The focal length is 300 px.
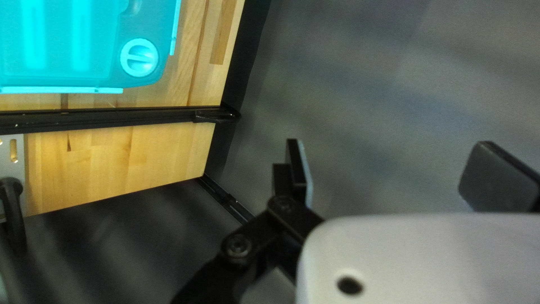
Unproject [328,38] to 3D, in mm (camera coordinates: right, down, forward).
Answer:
(120, -203, 551)

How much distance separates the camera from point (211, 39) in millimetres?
457

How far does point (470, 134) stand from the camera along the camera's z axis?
1.420 ft

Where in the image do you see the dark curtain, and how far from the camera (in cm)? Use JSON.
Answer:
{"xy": [382, 101], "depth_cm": 50.3}

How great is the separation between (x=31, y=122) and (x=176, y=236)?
0.42 metres

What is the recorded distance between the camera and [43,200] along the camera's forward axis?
0.40 m

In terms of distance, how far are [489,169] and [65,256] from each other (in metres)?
0.71

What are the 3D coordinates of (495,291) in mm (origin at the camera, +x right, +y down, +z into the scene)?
(49, 31, 63)

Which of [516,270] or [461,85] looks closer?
[516,270]

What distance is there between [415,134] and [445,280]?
0.46 metres

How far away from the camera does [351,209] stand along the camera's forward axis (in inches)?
22.03

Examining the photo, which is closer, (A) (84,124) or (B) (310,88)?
(A) (84,124)

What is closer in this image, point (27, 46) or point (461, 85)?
point (27, 46)

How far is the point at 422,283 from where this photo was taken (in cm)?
6.7

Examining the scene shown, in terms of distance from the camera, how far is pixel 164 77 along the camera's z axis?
435 millimetres

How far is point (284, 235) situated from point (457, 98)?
0.45 meters

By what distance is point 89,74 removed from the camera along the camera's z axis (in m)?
0.29

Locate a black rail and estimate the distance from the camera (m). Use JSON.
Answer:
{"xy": [112, 118], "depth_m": 0.398}

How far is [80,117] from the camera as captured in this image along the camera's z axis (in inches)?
14.54

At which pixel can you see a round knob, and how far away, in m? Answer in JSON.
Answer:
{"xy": [138, 57], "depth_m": 0.317}
